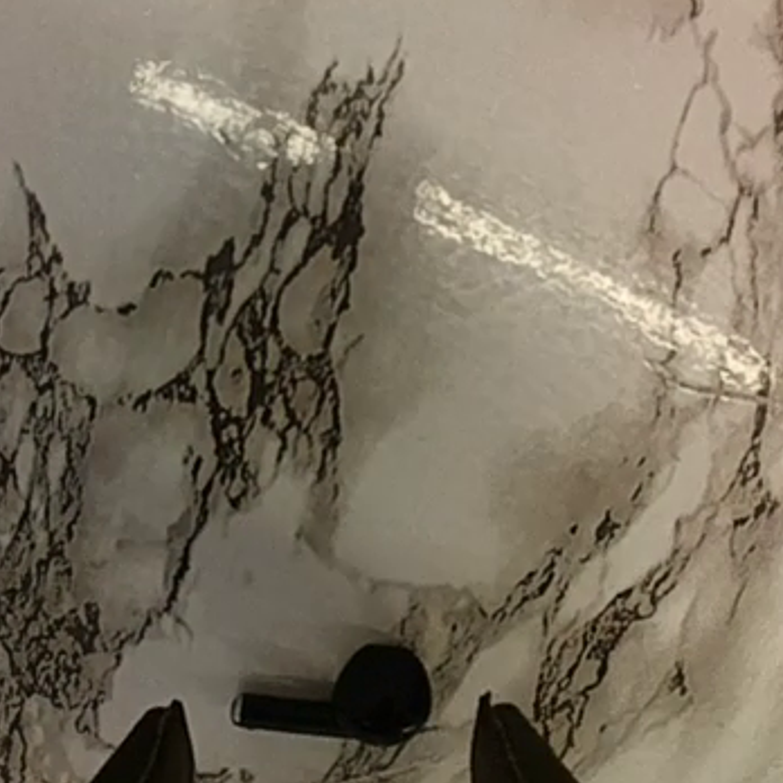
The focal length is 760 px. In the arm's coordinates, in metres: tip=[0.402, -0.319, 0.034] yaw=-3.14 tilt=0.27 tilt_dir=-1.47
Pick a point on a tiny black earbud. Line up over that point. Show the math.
Tiny black earbud: pixel (379, 705)
Going straight down, the gripper lands at: (335, 663)
Gap right in the image ~ 0.007 m
Gap up in the image ~ -0.006 m
Image right, in the arm's axes = (cos(yaw), sin(yaw)) = (cos(-3.14), sin(-3.14)) = (-1.000, -0.002)
Image up, in the arm's axes = (-sin(yaw), cos(yaw)) = (0.002, -1.000)
Move = gap right * image right + gap up * image up = 0.007 * (-1.000, -0.002) + (-0.006) * (0.002, -1.000) = (-0.007, 0.006) m
New position = tip + move = (0.402, -0.319) + (-0.007, 0.006) = (0.395, -0.313) m
Length of the move = sqrt((-0.007)**2 + 0.006**2) = 0.009 m
Lined up to begin with (within 0.02 m)? 0.009 < 0.02, so yes
